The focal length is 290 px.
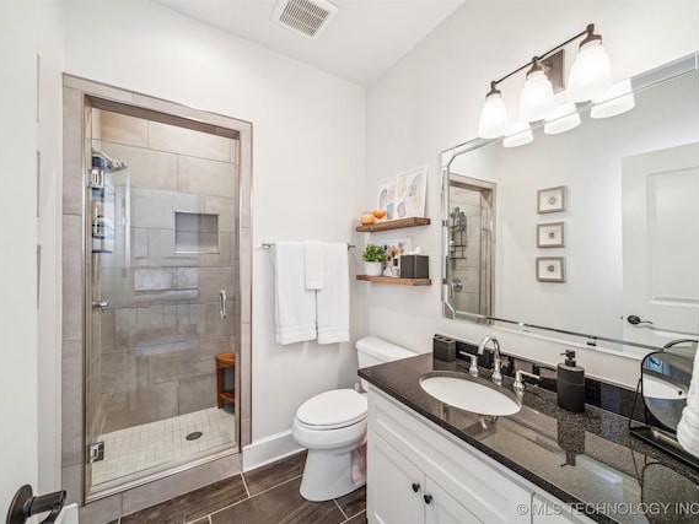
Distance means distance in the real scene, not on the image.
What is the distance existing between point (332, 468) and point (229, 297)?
4.73 ft

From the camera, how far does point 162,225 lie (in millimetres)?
2319

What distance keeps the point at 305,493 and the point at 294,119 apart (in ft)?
7.41

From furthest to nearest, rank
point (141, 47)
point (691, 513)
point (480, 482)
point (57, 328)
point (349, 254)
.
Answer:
point (349, 254)
point (141, 47)
point (57, 328)
point (480, 482)
point (691, 513)

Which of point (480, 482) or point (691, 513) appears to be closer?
point (691, 513)

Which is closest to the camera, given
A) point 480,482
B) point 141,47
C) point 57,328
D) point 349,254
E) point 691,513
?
point 691,513

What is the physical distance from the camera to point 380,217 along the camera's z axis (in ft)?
6.55

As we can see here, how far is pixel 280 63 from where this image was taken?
6.35ft

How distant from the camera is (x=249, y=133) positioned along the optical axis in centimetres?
182

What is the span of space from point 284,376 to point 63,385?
108 cm

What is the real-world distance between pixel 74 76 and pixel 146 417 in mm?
2254

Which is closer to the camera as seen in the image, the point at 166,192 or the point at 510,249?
the point at 510,249

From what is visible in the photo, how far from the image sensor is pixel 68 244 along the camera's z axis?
4.42 ft

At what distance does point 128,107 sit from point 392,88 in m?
1.59

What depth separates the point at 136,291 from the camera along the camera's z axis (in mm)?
2238

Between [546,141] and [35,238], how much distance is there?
1.59m

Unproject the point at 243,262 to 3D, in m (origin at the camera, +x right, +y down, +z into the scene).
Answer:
(-0.65, 0.00, 1.79)

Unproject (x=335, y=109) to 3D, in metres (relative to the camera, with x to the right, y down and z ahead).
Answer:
(-0.10, -1.13, 2.17)

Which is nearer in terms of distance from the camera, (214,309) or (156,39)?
(156,39)

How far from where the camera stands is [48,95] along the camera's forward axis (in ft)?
3.87

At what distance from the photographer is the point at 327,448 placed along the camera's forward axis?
1.50 meters

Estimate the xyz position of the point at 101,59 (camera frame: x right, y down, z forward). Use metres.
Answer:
(-1.22, -1.00, 1.43)

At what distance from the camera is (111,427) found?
206cm
